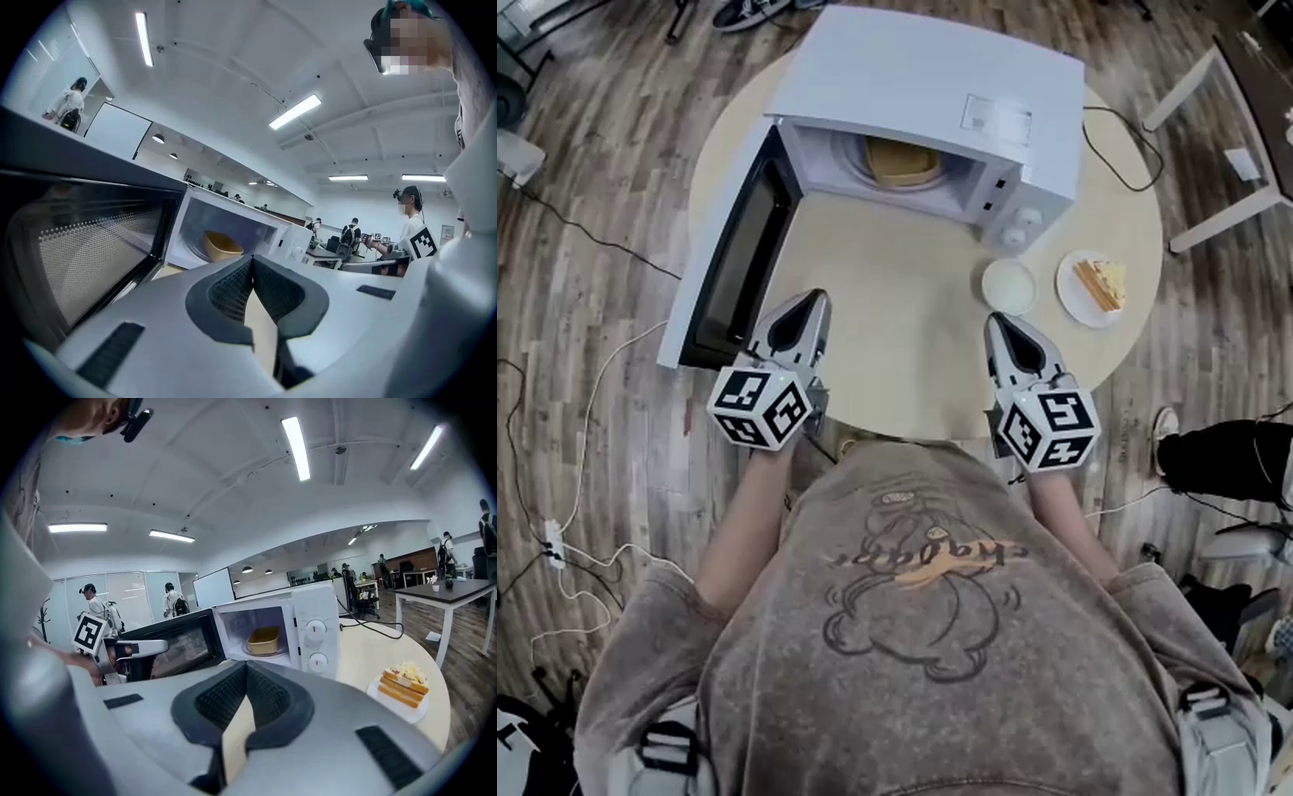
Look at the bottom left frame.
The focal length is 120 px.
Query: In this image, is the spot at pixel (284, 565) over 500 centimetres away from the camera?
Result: no
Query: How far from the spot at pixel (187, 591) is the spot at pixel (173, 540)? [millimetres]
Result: roughly 1749 millimetres
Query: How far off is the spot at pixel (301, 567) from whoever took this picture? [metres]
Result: roughly 3.634 metres
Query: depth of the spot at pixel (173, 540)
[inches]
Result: roughly 118.9 inches
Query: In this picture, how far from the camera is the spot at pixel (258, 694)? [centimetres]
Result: roughly 8.2 centimetres
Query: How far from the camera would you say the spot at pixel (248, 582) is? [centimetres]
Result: roughly 444.3 centimetres
